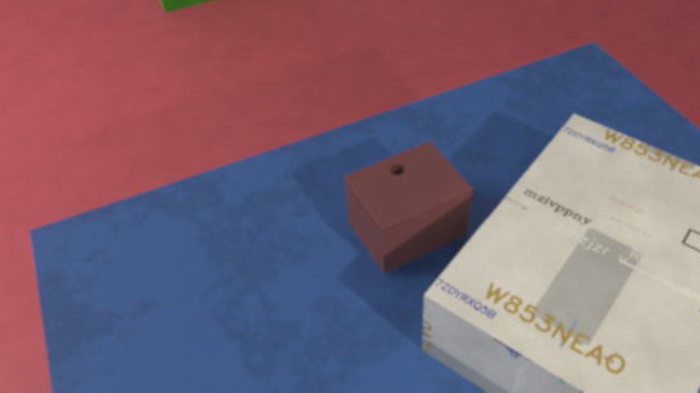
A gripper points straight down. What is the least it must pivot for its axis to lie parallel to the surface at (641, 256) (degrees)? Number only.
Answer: 90
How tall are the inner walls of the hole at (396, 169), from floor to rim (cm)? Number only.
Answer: 1.0
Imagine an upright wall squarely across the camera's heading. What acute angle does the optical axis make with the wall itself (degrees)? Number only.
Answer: 42
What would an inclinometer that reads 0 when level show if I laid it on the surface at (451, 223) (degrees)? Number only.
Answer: 90
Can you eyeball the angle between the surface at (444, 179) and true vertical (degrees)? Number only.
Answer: 90
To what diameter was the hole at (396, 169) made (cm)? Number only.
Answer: 1.3
